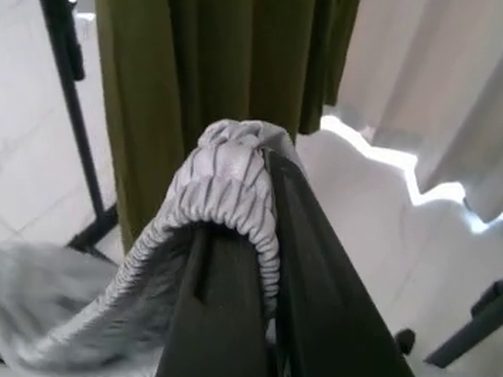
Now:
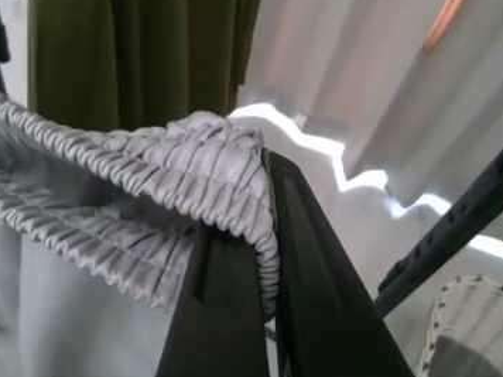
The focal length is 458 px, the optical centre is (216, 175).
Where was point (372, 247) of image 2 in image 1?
[452, 265]
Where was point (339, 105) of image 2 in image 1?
[412, 115]
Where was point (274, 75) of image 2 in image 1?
[342, 86]
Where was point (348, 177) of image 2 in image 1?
[422, 190]
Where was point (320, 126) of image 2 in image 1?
[390, 137]
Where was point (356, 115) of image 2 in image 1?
[431, 124]
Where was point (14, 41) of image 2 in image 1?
[87, 60]
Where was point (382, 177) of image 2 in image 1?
[459, 190]
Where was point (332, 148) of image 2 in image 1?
[404, 161]
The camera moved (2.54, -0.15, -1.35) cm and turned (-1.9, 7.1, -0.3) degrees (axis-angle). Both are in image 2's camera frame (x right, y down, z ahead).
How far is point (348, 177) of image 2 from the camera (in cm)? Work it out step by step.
Same point in image 1: (422, 190)
Lens distortion: small
Corrected for the turn = (422, 190) rotated by (1.9, -7.1, 0.3) degrees = (357, 175)
Shift in x = 357 - 348 = 9 px, too small to triangulate
Depth by eye ~ 128.3 cm
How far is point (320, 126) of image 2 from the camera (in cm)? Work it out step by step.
Same point in image 1: (390, 137)
Lens distortion: small
Corrected for the turn = (390, 137) rotated by (1.9, -7.1, 0.3) degrees = (328, 124)
Shift in x = 328 - 320 = 8 px, too small to triangulate
Depth by eye ~ 130.9 cm
